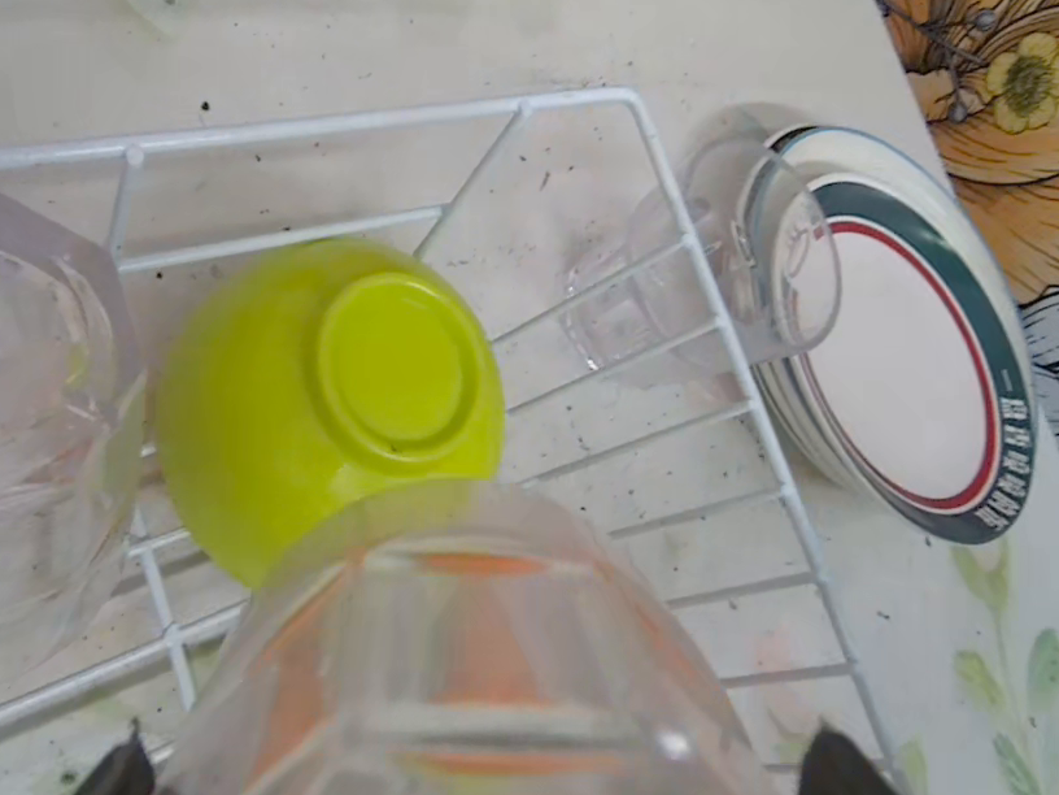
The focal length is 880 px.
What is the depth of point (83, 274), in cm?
18.4
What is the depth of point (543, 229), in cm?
40.1
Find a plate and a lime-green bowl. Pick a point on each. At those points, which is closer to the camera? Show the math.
Plate: pixel (903, 405), depth ≈ 44.1 cm
Lime-green bowl: pixel (332, 378), depth ≈ 23.6 cm
Depths: 23.6 < 44.1
Answer: lime-green bowl
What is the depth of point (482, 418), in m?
0.257
